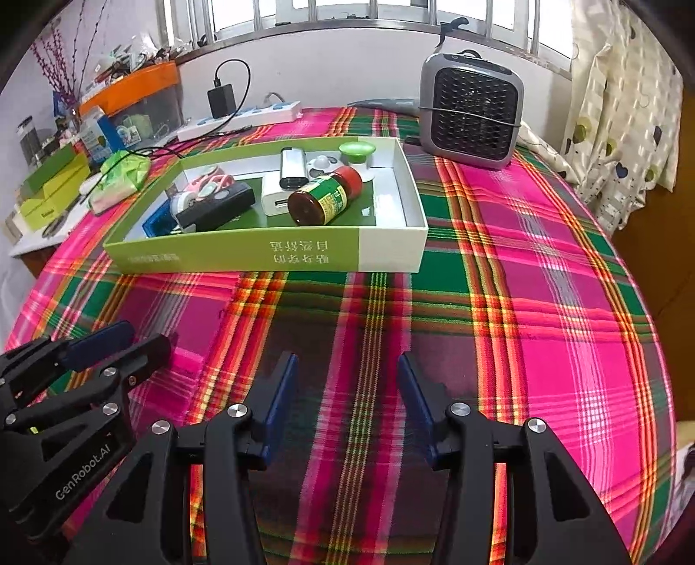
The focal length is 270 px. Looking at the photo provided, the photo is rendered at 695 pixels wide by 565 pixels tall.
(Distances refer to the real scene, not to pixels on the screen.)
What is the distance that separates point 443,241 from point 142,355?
0.200m

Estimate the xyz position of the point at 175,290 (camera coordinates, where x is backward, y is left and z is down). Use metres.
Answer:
(-0.159, 0.118, -0.001)

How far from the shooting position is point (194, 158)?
23.3 centimetres

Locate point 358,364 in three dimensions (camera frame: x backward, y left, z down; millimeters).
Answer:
(-127, -6, 35)

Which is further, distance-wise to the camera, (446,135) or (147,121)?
(147,121)

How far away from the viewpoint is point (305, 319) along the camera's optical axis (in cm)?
14.3

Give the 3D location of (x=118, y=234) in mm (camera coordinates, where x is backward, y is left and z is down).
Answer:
(-161, 191, -49)

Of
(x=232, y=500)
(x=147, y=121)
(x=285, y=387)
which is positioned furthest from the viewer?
(x=147, y=121)

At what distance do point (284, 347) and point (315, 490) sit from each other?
7.2cm

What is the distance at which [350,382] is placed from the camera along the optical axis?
121mm

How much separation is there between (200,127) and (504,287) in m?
0.545

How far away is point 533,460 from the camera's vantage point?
4.7 centimetres

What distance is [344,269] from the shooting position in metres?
0.160

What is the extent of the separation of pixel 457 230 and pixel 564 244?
115 mm

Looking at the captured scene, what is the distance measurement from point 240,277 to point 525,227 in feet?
0.769

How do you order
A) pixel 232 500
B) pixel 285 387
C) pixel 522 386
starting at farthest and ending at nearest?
pixel 522 386 → pixel 285 387 → pixel 232 500

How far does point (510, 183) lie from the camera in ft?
0.800

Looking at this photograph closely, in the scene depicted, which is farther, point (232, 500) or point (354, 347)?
point (354, 347)

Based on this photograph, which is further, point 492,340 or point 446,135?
point 446,135

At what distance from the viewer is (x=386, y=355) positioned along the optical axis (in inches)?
5.09

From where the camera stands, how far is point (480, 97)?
19.5 cm

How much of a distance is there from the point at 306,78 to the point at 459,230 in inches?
22.98

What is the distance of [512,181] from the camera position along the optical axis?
248 mm
